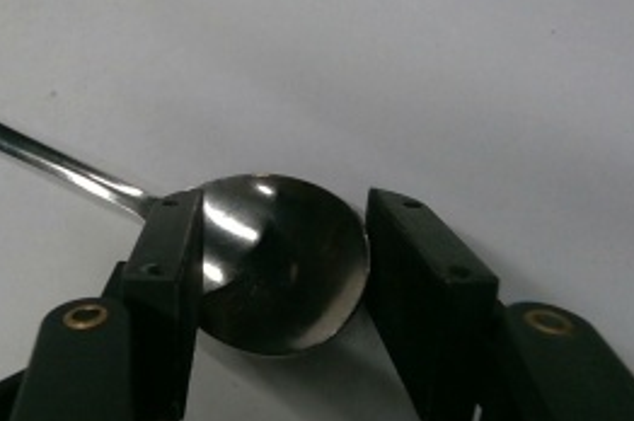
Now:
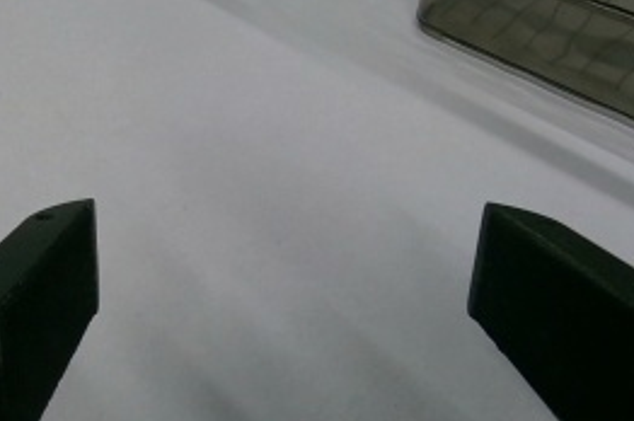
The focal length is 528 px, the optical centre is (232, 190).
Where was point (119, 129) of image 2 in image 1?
out of view
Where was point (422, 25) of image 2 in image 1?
out of view
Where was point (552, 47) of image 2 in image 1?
out of view
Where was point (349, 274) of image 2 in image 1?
out of view
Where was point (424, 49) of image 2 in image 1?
out of view
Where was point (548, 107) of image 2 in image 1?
out of view
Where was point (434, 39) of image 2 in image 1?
out of view
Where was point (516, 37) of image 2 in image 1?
out of view
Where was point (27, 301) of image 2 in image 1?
on the gripper
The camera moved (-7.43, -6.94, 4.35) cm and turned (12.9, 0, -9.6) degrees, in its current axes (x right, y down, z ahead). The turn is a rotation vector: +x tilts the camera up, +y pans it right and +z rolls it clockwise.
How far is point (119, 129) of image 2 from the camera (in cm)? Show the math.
Same point in image 1: out of view, so can't triangulate
Depth ≈ 17.3 cm
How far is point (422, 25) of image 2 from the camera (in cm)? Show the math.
Same point in image 1: out of view, so can't triangulate
Depth ≈ 19.5 cm
